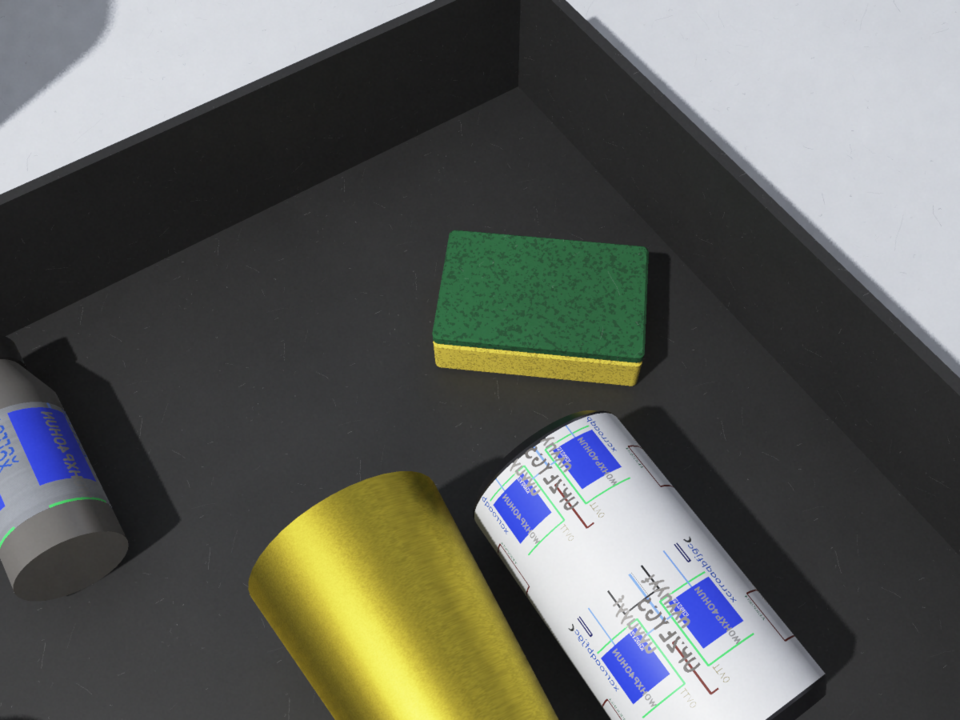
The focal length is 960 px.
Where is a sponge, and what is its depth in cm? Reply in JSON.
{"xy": [542, 307], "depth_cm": 40.6}
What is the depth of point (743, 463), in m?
0.398
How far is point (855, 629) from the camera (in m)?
0.363
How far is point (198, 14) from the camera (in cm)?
54.5
